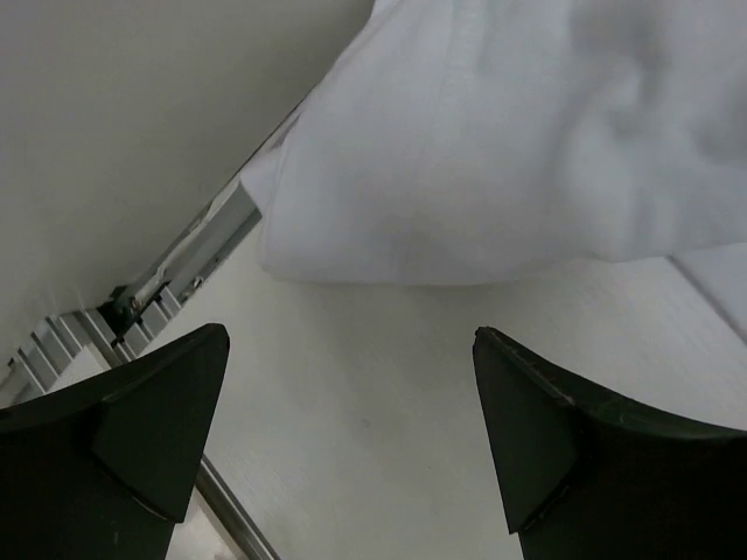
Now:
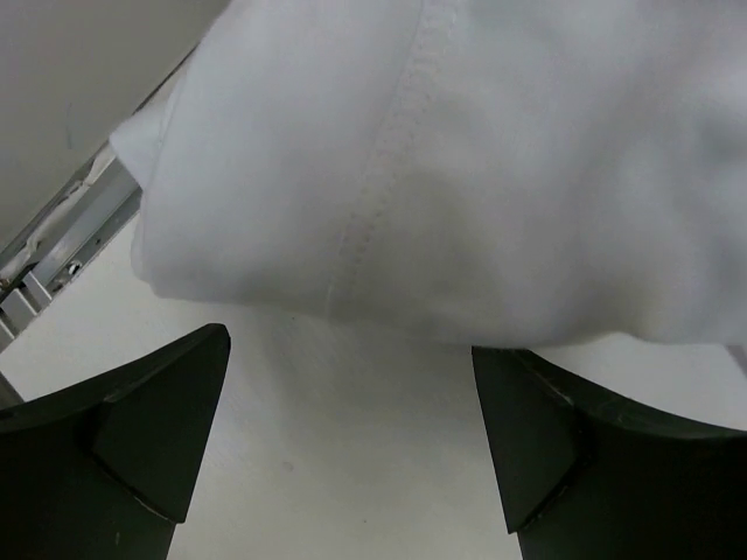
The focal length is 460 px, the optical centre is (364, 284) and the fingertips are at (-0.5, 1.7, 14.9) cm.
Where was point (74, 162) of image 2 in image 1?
[197, 206]
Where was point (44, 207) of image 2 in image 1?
[172, 243]
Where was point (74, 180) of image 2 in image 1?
[196, 219]
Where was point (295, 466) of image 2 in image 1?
[371, 423]
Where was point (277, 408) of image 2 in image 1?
[355, 372]
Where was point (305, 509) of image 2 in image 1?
[379, 459]
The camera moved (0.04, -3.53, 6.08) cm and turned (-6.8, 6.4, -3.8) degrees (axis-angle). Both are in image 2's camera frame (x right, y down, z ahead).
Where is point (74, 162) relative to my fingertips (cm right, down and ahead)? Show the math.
Same point in image 1: (197, 206)
Lens distortion: small
Without the rotation = (197, 206) rotated by (6.8, -6.4, 3.8) degrees = (138, 129)
Disparity in x = 138 - 74 = 64 px
Pixels from centre = 138 - 364 = -226 px
Depth = (focal length * move right - pixels from centre * move ahead) / disparity = (460 * 0.04 - (-226) * 6.08) / 64 = (18.4 - (-1374.08)) / 64 = 1392.48 / 64 = 21.8 cm
Right of the camera: about -14.0 cm
Down from the camera: about -5.8 cm
From the fingertips = (right, down, depth) - fingertips = (-14.0, -5.8, 21.8) - (-0.5, 1.7, 14.9) = (-13.5, -7.5, 6.9) cm
Between the fingers? no
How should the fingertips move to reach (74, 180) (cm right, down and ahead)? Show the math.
Same point in image 1: (196, 219)
Lens distortion: small
Without the rotation = (196, 219) rotated by (6.8, -6.4, 3.8) degrees = (137, 144)
Disparity in x = 137 - 74 = 63 px
Pixels from centre = 137 - 364 = -227 px
Depth = (focal length * move right - pixels from centre * move ahead) / disparity = (460 * 0.04 - (-227) * 6.08) / 63 = (18.4 - (-1380.16)) / 63 = 1398.56 / 63 = 22.2 cm
Right of the camera: about -14.2 cm
Down from the camera: about -5.1 cm
From the fingertips = (right, down, depth) - fingertips = (-14.2, -5.1, 22.2) - (-0.5, 1.7, 14.9) = (-13.7, -6.8, 7.3) cm
Between the fingers? no
